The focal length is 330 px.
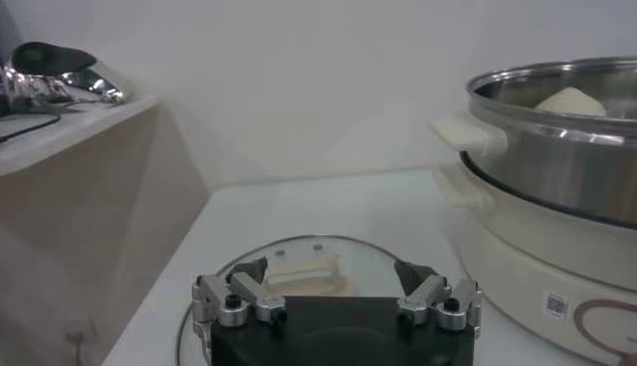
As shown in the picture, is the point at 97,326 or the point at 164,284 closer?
the point at 164,284

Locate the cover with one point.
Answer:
(329, 249)

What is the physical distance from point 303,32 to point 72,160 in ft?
1.863

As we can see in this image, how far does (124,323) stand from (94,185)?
43.2cm

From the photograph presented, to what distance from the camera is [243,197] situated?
665 mm

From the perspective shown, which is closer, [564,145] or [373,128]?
[564,145]

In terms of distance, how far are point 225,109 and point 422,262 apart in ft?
1.522

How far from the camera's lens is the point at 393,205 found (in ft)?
1.867

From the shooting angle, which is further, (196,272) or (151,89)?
(151,89)

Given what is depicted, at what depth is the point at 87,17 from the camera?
23.59 inches

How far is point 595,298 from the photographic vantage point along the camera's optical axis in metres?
0.264

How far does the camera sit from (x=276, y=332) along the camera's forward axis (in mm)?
138

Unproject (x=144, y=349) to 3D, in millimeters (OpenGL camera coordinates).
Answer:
(-196, -188, -370)

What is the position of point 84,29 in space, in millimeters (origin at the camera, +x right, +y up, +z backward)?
(-432, 283, -608)

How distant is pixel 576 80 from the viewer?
1.296 feet

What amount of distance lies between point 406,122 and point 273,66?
0.275 metres

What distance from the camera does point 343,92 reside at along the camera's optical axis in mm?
630

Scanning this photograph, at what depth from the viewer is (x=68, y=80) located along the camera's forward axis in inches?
22.41
